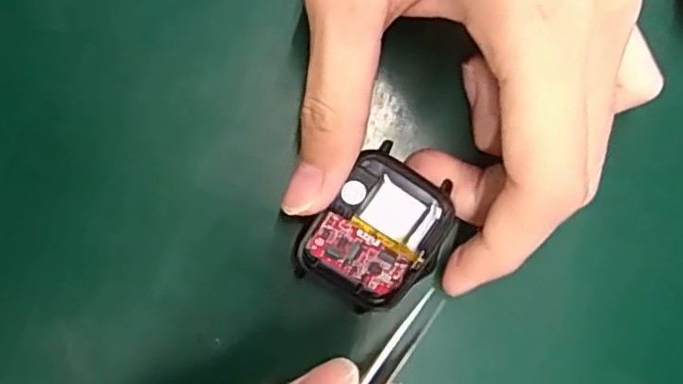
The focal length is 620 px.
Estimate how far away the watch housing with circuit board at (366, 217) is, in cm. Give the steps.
Opposite edges: (390, 141), (298, 277)
Physical size ≈ 5.0 cm
Apparent size = sqrt((390 - 298)^2 + (277 - 141)^2) = 164 px
Depth = focal length * physical size / apparent size = 620 * 5.0 / 164 = 18.9 cm
